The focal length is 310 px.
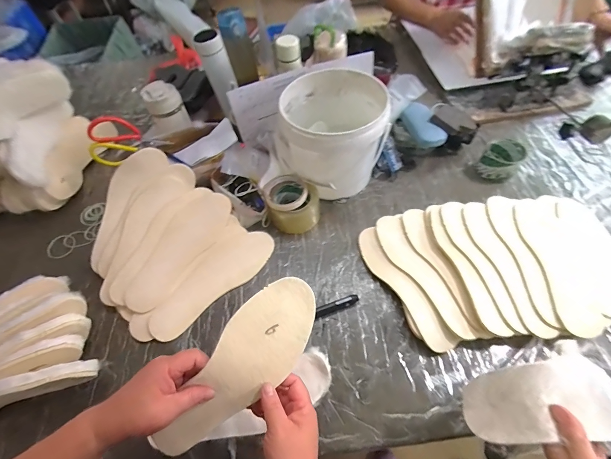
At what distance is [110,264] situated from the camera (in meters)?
0.604

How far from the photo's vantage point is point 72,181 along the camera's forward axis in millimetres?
761

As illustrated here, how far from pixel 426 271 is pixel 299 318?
11.39 inches

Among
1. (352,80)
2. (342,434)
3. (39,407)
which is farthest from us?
(352,80)

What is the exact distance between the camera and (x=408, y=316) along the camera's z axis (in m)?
0.520

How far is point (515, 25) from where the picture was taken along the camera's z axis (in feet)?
2.438

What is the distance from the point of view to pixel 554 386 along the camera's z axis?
0.311 m

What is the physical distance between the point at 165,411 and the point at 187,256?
1.081 ft

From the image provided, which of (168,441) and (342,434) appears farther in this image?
(342,434)

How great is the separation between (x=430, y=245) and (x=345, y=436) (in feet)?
1.147

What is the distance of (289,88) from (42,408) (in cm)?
70.9

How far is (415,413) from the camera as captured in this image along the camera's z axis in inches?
17.86

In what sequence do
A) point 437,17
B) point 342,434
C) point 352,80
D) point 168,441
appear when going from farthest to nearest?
point 437,17, point 352,80, point 342,434, point 168,441

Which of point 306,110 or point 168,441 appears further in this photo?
point 306,110

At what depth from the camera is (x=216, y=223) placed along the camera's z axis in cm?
64.3

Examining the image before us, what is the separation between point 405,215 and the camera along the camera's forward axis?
62.9cm

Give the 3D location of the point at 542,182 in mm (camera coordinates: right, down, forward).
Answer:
(521, -104, 672)

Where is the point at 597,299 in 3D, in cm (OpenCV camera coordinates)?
(46.0, 11.0, 48.1)

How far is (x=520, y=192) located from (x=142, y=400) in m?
0.774

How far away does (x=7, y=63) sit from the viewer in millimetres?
604

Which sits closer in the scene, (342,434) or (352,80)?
(342,434)

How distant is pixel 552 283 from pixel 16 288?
0.898m

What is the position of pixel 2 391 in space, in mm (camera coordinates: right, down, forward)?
(-420, 224, 423)
